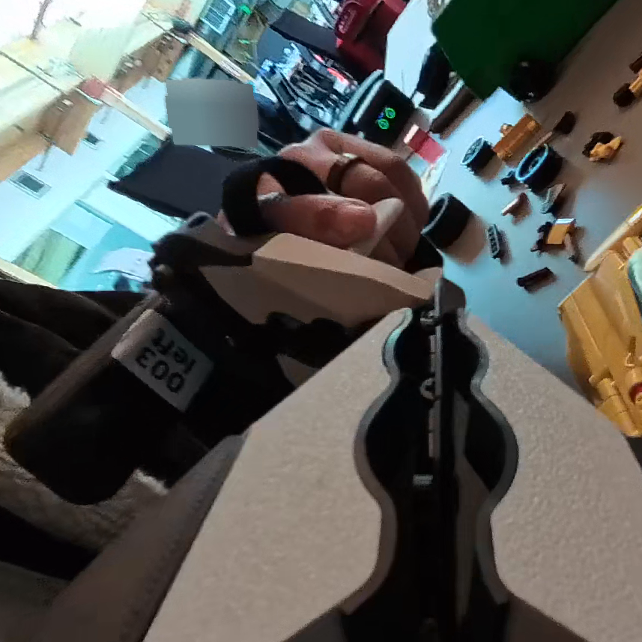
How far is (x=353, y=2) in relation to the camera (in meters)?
3.12

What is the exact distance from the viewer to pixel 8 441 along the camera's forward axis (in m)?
0.24

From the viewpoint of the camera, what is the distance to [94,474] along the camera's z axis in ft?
0.83

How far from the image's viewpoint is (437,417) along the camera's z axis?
0.12 m

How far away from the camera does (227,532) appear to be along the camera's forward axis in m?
0.08

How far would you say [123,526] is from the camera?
1.085 feet

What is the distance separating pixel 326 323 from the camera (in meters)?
0.22

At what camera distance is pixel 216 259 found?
8.48 inches

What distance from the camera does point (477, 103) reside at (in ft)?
2.14
